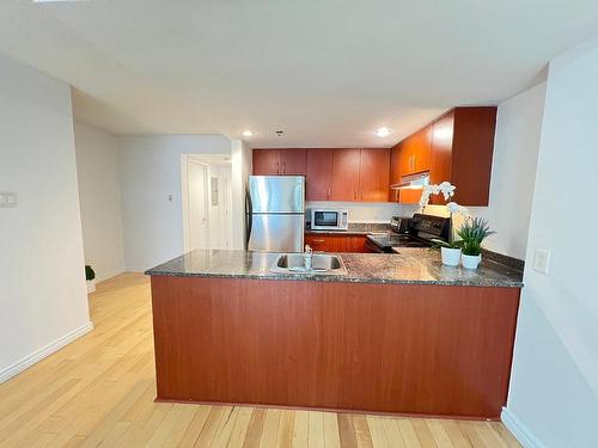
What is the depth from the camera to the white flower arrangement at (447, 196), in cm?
185.8
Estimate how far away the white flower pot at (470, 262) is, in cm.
175.4
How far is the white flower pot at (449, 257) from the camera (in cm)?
184.0
